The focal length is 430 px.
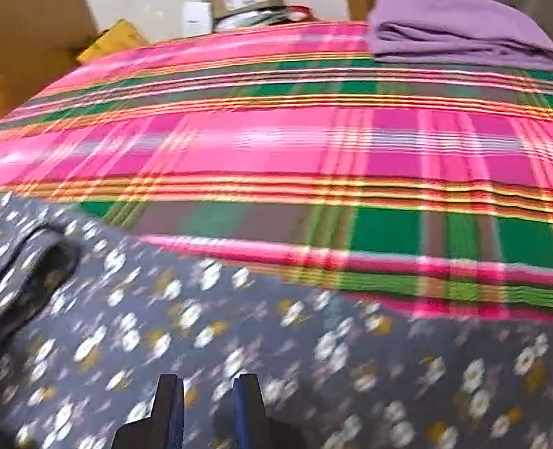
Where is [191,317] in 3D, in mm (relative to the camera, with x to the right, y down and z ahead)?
(-34, 38, 169)

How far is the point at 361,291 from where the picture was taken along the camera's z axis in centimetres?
19.4

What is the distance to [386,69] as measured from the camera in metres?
0.410

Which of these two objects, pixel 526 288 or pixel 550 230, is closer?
pixel 526 288

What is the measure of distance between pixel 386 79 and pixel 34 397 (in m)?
0.381

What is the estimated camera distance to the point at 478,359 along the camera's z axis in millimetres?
130

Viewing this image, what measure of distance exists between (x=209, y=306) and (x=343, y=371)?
6.3cm

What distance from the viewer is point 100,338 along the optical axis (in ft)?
0.552

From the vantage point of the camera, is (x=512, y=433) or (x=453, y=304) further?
(x=453, y=304)

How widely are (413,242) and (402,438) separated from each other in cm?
11.5

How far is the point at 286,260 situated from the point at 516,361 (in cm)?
12.3

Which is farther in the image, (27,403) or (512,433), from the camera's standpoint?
(27,403)

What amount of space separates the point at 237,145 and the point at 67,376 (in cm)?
21.5

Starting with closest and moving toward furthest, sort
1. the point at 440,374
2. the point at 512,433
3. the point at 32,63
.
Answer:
1. the point at 512,433
2. the point at 440,374
3. the point at 32,63

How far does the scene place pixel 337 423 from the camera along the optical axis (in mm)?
125

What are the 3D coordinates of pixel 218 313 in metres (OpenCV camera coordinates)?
(-0.023, 0.035, 0.168)

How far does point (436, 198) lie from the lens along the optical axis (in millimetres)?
238

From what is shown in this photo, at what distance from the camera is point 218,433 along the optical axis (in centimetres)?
12.9

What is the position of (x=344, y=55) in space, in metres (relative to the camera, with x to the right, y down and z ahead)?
(0.081, -0.193, 0.465)

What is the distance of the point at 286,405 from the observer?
13.2 cm

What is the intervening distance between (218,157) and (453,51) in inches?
11.43

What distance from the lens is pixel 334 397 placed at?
5.19 inches

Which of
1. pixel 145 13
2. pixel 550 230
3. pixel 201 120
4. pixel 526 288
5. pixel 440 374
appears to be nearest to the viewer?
pixel 440 374
